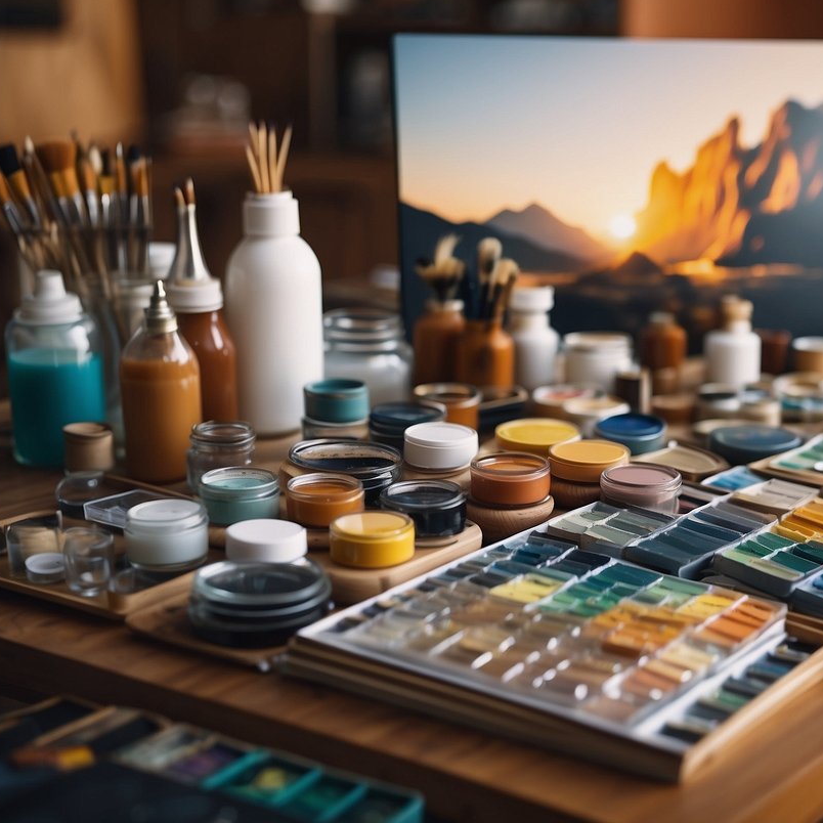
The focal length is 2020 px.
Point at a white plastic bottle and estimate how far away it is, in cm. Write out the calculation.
Position in the image: (274, 313)
Edges: (271, 193), (276, 434)
Span in the image = √((276 − 271)² + (434 − 193)²) = 241 px
Real span ≈ 17.2 cm
Depth = focal length × real span / span in the image = 2020 × 17.2 / 241 = 144.2 cm
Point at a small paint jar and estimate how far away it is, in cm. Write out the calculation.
Position in the image: (349, 463)
Edges: (291, 447), (398, 476)
Span in the image = √((398 − 291)² + (476 − 447)²) = 111 px
Real span ≈ 7.3 cm
Depth = focal length × real span / span in the image = 2020 × 7.3 / 111 = 132.8 cm
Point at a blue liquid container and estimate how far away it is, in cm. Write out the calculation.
Position in the image: (51, 370)
Edges: (47, 465), (56, 273)
Span in the image = √((56 − 47)² + (465 − 273)²) = 192 px
Real span ≈ 13.3 cm
Depth = focal length × real span / span in the image = 2020 × 13.3 / 192 = 139.9 cm
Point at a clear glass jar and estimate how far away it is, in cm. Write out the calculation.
Position in the image: (370, 352)
Edges: (331, 311), (406, 398)
Span in the image = √((406 − 331)² + (398 − 311)²) = 115 px
Real span ≈ 8.7 cm
Depth = focal length × real span / span in the image = 2020 × 8.7 / 115 = 152.8 cm
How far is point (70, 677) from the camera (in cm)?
114.6
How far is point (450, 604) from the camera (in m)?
1.163
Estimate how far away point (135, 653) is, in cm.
115.0
